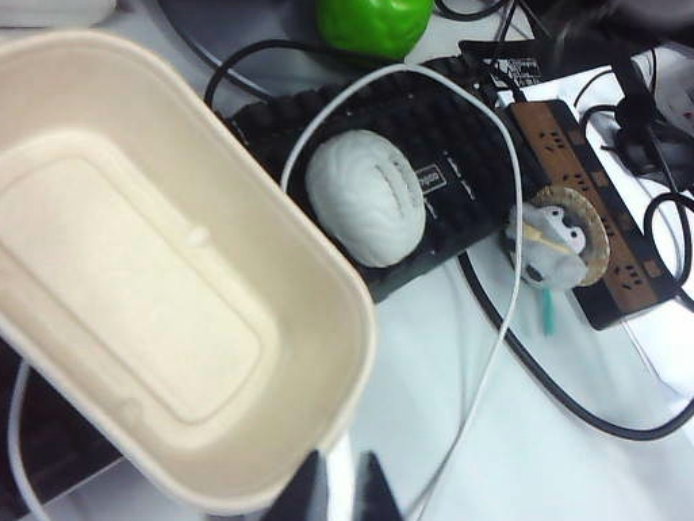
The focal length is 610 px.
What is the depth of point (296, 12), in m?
0.456
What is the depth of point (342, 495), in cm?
30.6
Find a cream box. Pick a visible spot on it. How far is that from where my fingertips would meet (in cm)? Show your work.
Where the fingertips would meet: at (342, 461), depth ≈ 9.5 cm
Cream box: at (163, 256), depth ≈ 26.7 cm
Forward = object depth - fingertip depth = 26.7 - 9.5 = 17.2 cm
Right of the fingertips ≈ -9.5 cm
Down from the fingertips ≈ -2.0 cm
Distance = √(forward² + right² + down²) = √(17.2² + (-9.5)² + (-2.0)²) = 19.8 cm
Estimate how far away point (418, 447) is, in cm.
34.2
